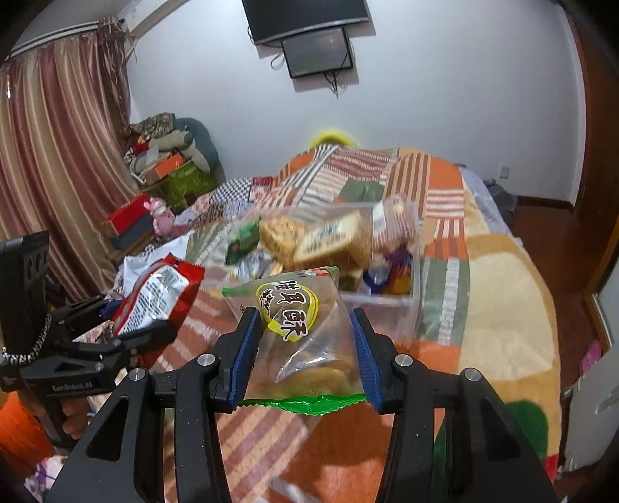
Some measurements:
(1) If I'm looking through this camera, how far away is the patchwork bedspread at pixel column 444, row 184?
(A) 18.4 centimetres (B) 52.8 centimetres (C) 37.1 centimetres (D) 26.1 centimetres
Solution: (B)
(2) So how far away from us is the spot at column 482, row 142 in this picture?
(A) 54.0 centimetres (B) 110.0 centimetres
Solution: (B)
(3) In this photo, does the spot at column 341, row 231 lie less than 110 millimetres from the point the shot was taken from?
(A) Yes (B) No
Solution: (B)
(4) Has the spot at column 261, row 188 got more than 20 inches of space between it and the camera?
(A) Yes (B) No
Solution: (A)
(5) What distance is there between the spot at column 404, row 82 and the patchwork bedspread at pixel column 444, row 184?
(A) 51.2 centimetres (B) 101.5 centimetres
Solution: (B)
